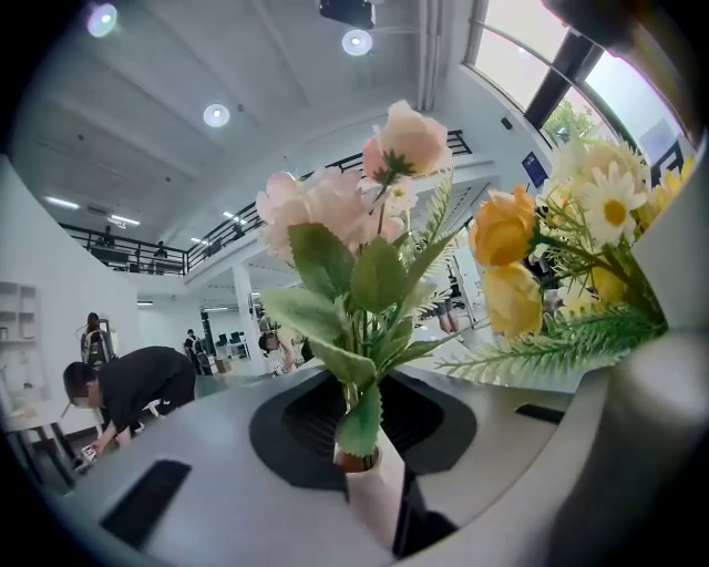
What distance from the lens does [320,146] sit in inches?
121.76

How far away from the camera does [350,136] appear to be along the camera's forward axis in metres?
3.058

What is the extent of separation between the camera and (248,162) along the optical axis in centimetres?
291.5

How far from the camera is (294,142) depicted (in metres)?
2.916

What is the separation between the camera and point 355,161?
276.1 centimetres

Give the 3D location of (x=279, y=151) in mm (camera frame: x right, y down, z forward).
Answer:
(-1682, -2931, 2962)

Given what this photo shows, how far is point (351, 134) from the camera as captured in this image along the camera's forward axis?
302.8 centimetres

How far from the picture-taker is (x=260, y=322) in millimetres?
2953

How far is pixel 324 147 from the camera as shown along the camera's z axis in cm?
311.9

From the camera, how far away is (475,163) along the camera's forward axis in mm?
2133
